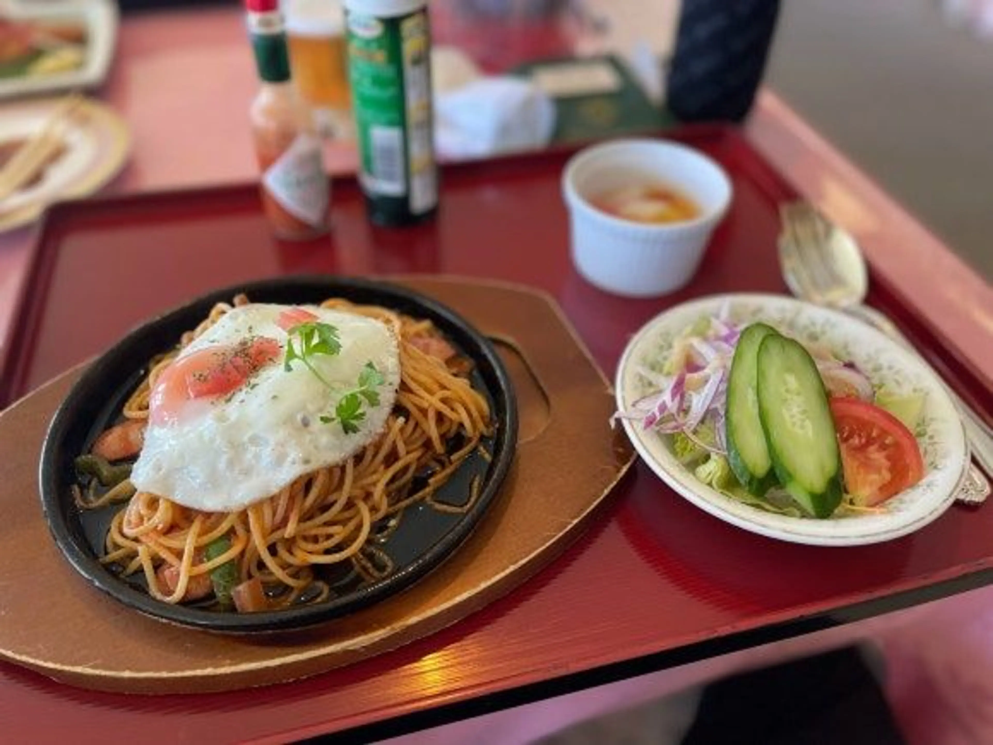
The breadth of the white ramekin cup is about 8.8 centimetres.
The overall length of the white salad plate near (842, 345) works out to 16.0 centimetres.
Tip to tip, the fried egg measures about 12.3 centimetres.
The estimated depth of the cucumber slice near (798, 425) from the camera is 56.1 centimetres.
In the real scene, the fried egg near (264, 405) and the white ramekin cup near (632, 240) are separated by 22.6 centimetres, point to point.
